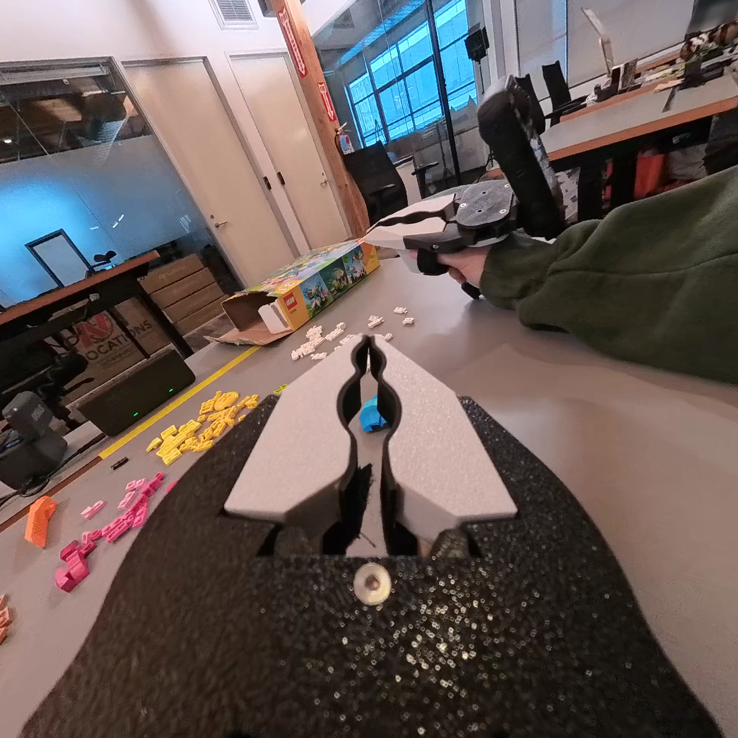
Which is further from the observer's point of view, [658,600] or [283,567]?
[658,600]

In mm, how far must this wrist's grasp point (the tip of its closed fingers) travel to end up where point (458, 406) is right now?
71

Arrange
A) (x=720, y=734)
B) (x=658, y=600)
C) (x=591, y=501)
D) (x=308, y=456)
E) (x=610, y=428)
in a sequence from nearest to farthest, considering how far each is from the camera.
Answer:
1. (x=720, y=734)
2. (x=308, y=456)
3. (x=658, y=600)
4. (x=591, y=501)
5. (x=610, y=428)

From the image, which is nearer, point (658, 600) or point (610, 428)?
point (658, 600)

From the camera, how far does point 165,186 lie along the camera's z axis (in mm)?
3298

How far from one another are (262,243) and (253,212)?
1.260 feet

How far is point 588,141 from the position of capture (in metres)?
1.17

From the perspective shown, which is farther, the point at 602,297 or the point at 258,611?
the point at 602,297

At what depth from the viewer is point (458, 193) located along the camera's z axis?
31.5 centimetres

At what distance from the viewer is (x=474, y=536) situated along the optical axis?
0.197ft

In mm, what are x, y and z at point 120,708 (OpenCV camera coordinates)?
(-31, 42, 38)

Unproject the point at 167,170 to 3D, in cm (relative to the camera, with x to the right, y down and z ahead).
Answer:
(-214.6, -210.5, 328.9)

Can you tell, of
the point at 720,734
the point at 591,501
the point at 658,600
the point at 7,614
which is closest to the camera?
the point at 720,734

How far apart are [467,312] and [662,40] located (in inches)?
275.89

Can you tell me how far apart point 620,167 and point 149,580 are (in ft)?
9.32

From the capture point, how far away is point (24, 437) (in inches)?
14.11

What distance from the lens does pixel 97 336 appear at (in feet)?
10.17

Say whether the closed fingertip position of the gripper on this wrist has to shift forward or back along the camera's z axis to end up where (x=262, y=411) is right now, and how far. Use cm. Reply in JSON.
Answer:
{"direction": "back", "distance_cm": 6.3}

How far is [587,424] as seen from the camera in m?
0.19

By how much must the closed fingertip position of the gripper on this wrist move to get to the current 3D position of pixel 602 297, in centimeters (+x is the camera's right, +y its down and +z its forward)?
(16.9, -3.7, 7.3)

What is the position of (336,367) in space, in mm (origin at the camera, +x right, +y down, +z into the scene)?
(-11, 0, 109)

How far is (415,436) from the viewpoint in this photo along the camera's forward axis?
3.22 inches

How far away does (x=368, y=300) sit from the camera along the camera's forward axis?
0.51 meters

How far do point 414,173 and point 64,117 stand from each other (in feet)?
10.20

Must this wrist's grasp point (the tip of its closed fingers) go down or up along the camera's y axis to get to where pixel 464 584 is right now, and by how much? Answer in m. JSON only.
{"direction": "down", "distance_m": 0.050}

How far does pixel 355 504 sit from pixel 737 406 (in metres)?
0.22

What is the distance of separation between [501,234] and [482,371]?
125 millimetres
